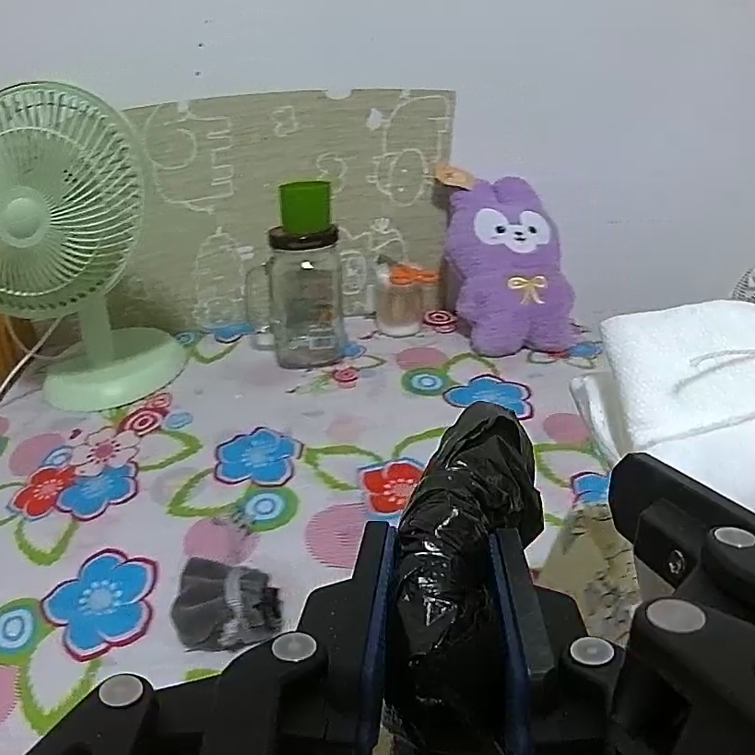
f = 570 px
How far off is the green desk fan seen at (48,230) from the crumpled black plastic bag seen at (472,488), in millimeters?

About 443 mm, straight-line.

I'm wondering whether the purple plush bunny is less wide than 53 mm. Yes or no?

no

What's the as-the-crow-flies distance from the small jar seen at (405,299) to the small grey glove seen at (228,603), in millimeters?

Approximately 433 mm.

What's the camera depth reading for the small grey glove, in millimeters?

Depth: 271 mm.

